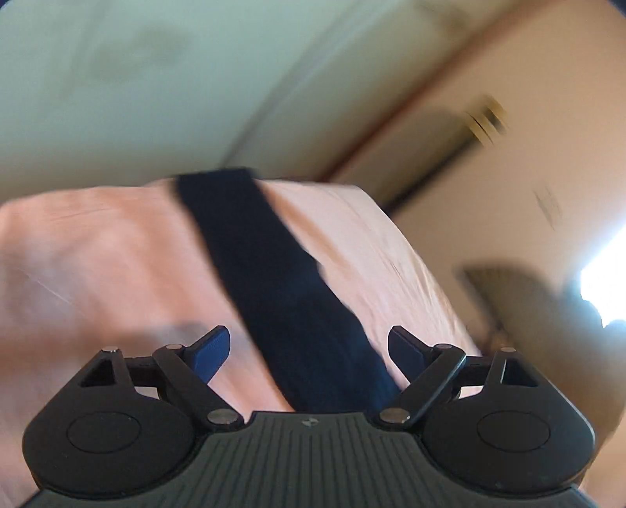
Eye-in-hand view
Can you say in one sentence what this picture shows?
My dark gripper is in front of a pale pink cloth surface with a dark navy strip of fabric lying across it, in a tilted view of a room.

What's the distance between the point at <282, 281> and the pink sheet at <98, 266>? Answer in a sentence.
A straight line from the point at <282, 281> to the pink sheet at <98, 266> would be 13.9 centimetres long.

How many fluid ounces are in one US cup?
8 fluid ounces

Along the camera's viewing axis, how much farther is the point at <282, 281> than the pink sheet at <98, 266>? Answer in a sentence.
Taking the pink sheet at <98, 266> as the reference, the point at <282, 281> is farther away by 10.1 centimetres.

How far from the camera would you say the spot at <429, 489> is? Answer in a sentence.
The spot at <429, 489> has a depth from the camera of 3.7 centimetres.

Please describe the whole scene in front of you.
A pale pink, sheet-like cloth covers a surface in front of my gripper, and a long dark navy strip of fabric lies across it. Behind it are a pale greenish surface and a cream wall, both blurry and tilted. A very bright light shines in from the right side.

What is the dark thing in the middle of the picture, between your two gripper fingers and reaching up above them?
It is a long, dark navy strip of fabric.

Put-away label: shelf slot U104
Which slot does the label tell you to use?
Slot U104

